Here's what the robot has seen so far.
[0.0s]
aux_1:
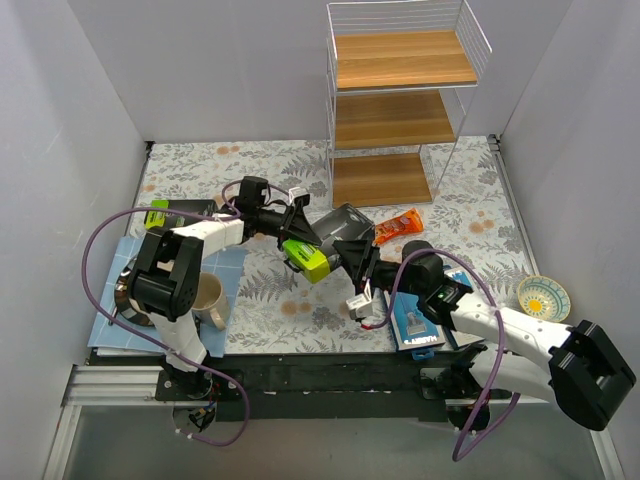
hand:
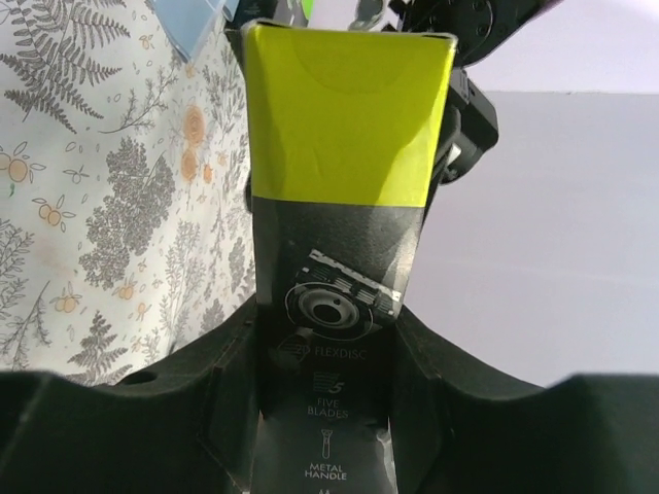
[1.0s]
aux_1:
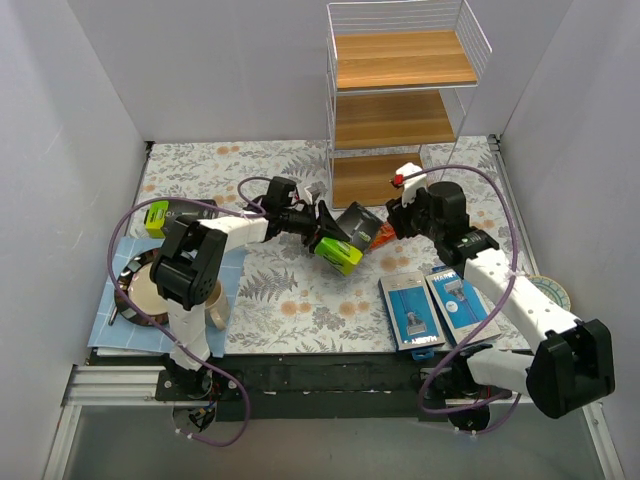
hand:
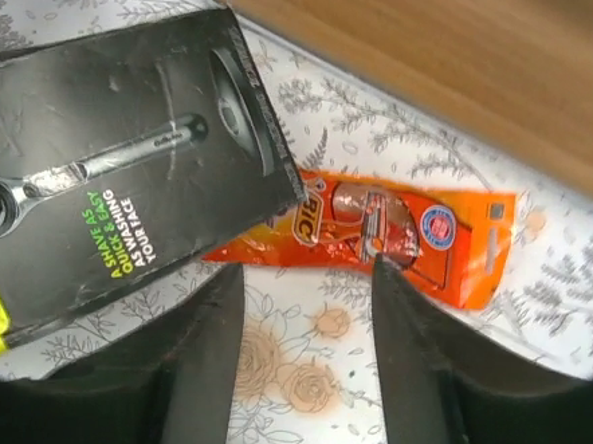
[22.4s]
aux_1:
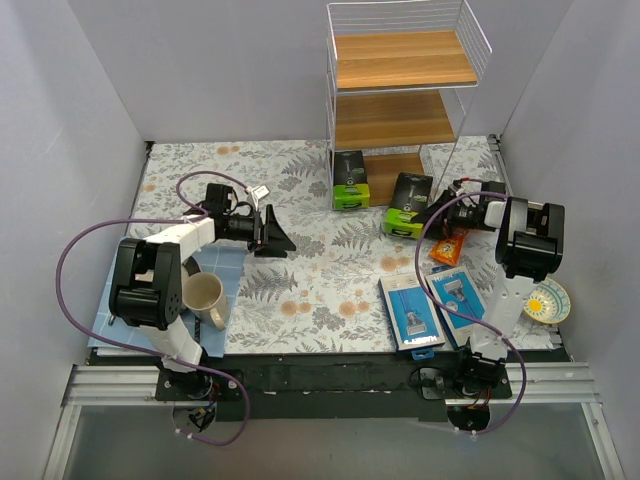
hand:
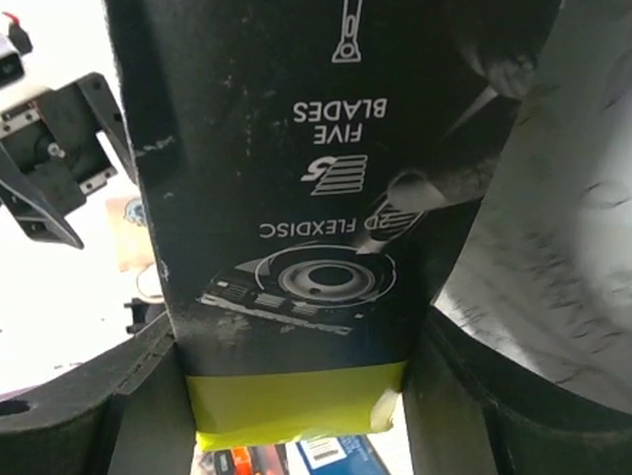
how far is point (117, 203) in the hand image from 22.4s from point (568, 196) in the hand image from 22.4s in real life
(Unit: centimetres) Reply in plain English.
Measured point to point, point (568, 196) in the hand image from 22.4s and point (117, 203) in the hand image from 22.4s are 60.6 cm apart.

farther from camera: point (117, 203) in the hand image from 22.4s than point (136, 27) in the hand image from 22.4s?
yes

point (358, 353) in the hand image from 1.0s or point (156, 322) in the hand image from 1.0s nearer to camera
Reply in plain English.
Looking at point (358, 353) in the hand image from 1.0s and point (156, 322) in the hand image from 1.0s, the camera sits closer to point (156, 322) in the hand image from 1.0s.

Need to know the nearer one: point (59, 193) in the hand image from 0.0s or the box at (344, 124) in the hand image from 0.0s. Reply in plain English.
Between point (59, 193) in the hand image from 0.0s and the box at (344, 124) in the hand image from 0.0s, the one more in the foreground is the box at (344, 124) in the hand image from 0.0s.

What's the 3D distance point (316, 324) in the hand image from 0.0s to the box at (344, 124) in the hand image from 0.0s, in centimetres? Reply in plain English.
Point (316, 324) in the hand image from 0.0s and the box at (344, 124) in the hand image from 0.0s are 5.6 cm apart.

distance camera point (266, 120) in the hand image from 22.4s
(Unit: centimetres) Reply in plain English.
Point (266, 120) in the hand image from 22.4s is at a depth of 7.5 cm.

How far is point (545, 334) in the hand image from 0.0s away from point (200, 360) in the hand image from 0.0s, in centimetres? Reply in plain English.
Taking depth into account, point (545, 334) in the hand image from 0.0s and point (200, 360) in the hand image from 0.0s are 67.9 cm apart.

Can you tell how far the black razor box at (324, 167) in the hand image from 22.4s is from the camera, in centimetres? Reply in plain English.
The camera is separated from the black razor box at (324, 167) in the hand image from 22.4s by 8.2 cm.

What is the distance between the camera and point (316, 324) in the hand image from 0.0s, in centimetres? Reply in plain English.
Point (316, 324) in the hand image from 0.0s lies at roughly 11.7 cm from the camera.

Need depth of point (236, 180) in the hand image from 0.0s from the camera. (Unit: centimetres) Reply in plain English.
Point (236, 180) in the hand image from 0.0s is at a depth of 51.6 cm.

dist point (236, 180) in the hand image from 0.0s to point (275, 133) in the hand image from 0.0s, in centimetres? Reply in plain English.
Going straight from point (236, 180) in the hand image from 0.0s to point (275, 133) in the hand image from 0.0s covers 43.2 cm.

